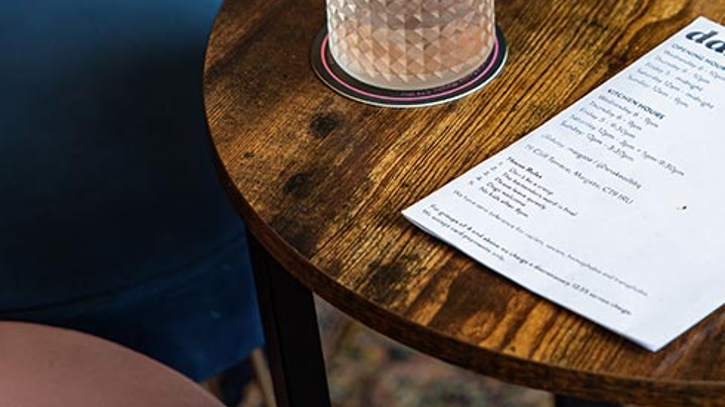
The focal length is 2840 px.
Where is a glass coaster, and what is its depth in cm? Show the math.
Pixel: (403, 93)
Endpoints: (315, 73), (493, 79)
Span in pixels = √((493 - 315)² + (79 - 73)²) = 178 px
True span ≈ 8.4 cm
Distance = focal length · true span / span in pixels = 2840 · 8.4 / 178 = 134.0 cm
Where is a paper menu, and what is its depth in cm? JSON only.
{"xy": [675, 181], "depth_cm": 127.1}
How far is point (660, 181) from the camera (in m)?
1.271
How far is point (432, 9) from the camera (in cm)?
132.0
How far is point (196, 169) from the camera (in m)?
1.505
